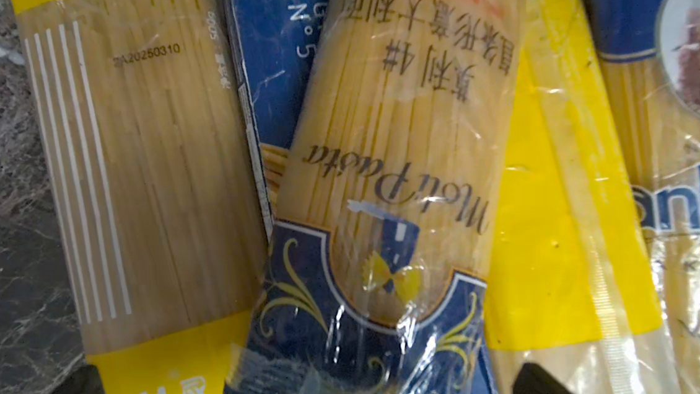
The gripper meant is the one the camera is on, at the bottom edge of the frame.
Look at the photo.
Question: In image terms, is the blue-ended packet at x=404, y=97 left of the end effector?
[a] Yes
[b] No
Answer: b

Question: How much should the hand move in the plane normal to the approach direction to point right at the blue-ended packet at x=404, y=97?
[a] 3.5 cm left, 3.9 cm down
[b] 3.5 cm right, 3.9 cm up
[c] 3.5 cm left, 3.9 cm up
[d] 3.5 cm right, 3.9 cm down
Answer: b

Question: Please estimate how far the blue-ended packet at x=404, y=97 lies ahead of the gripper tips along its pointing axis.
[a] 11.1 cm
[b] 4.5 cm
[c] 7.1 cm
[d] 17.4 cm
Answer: c

